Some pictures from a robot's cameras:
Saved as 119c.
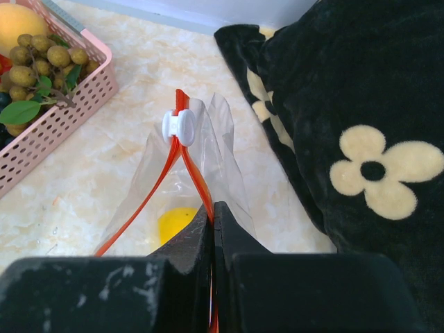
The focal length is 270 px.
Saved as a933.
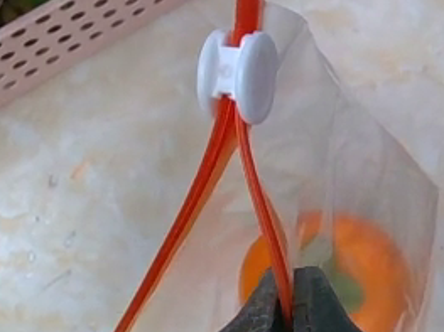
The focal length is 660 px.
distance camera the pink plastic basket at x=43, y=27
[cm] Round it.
38 cm
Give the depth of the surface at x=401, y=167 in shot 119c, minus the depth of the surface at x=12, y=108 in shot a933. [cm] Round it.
-18 cm
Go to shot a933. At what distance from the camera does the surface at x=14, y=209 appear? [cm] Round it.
43 cm
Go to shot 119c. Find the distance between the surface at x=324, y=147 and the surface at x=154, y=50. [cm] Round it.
34 cm
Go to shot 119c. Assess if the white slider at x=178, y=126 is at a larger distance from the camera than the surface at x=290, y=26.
no
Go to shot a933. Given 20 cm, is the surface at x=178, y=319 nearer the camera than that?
no
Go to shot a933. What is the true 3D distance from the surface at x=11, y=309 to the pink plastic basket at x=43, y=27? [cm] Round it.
17 cm
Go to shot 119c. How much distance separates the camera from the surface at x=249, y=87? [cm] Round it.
46 cm
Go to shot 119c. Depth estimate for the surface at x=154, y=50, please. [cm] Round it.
48 cm
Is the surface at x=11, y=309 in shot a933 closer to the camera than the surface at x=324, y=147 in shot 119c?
no
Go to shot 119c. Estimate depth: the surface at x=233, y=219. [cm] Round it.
11 cm
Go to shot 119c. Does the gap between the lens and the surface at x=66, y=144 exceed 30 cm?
yes
